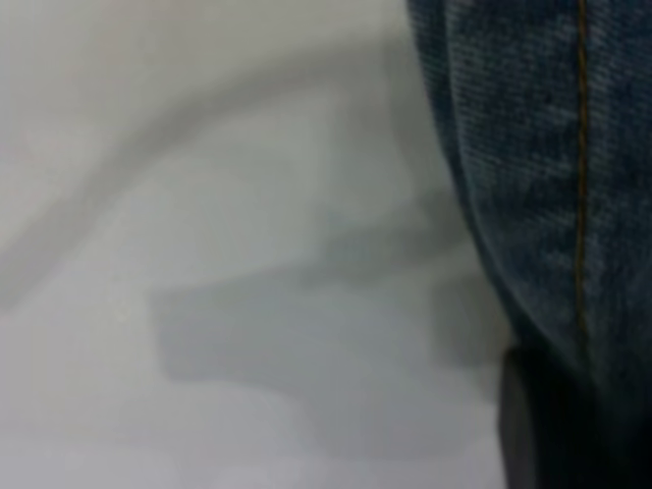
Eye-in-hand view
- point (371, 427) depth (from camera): 141 mm
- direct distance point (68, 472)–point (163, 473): 22 mm
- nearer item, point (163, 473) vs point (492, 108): Point (492, 108)
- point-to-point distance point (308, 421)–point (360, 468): 17 mm
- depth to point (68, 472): 148 mm
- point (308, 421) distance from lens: 140 mm
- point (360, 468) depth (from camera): 145 mm
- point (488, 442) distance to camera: 141 mm
